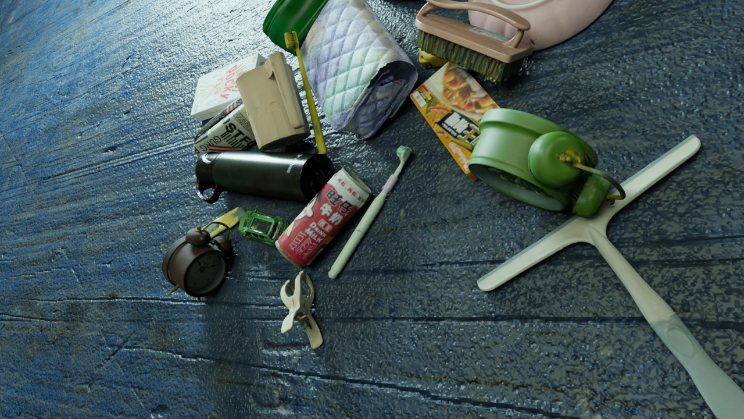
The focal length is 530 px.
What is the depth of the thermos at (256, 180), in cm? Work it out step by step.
Edges: (195, 175), (334, 174)
Actual size across the view ~ 20.2 cm
Size in the image = sqrt((334 - 195)**2 + (175 - 174)**2) = 139 px
Depth = focal length * actual size / size in the image = 530 * 20.2 / 139 = 77.0 cm
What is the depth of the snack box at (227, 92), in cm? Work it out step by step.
Edges: (190, 112), (266, 59)
Actual size across the view ~ 16.3 cm
Size in the image = sqrt((266 - 190)**2 + (112 - 59)**2) = 93 px
Depth = focal length * actual size / size in the image = 530 * 16.3 / 93 = 92.9 cm
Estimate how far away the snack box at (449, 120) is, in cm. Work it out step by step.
Edges: (412, 91), (477, 179)
Actual size across the view ~ 13.0 cm
Size in the image = sqrt((477 - 412)**2 + (179 - 91)**2) = 109 px
Depth = focal length * actual size / size in the image = 530 * 13.0 / 109 = 63.2 cm
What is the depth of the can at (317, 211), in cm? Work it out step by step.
Edges: (359, 178), (286, 259)
Actual size across the view ~ 14.0 cm
Size in the image = sqrt((359 - 286)**2 + (259 - 178)**2) = 109 px
Depth = focal length * actual size / size in the image = 530 * 14.0 / 109 = 68.1 cm
